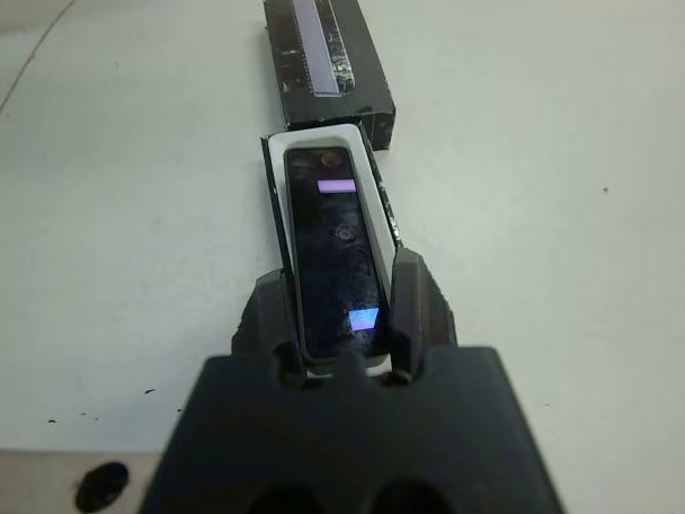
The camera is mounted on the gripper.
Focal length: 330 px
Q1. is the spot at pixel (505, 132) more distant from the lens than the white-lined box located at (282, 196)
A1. Yes

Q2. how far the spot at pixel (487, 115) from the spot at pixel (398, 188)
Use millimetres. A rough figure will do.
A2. 77 millimetres

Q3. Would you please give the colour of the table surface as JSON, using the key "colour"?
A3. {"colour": "white"}

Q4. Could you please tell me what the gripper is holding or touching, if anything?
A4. The gripper's fingers are on either side of an open box with a dark, glossy object inside.

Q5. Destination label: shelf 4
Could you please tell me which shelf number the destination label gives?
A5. Shelf 4

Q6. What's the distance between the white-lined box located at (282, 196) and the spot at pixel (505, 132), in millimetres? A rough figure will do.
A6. 138 millimetres

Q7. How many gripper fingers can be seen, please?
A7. Two fingers

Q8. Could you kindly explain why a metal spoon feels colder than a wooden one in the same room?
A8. Metal conducts heat away from your hand faster than wood does.

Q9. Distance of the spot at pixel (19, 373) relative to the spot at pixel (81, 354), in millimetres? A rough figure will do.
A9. 25 millimetres

